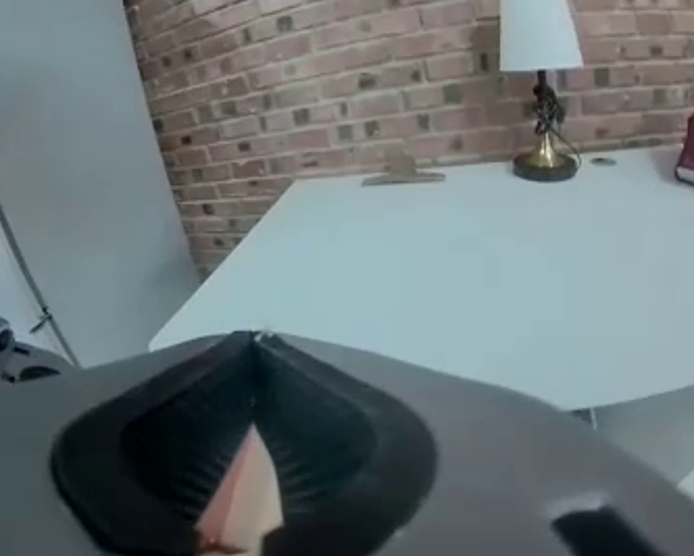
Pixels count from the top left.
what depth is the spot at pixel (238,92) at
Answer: 674 mm
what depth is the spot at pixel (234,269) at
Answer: 470 mm
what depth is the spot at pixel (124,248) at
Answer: 645 mm
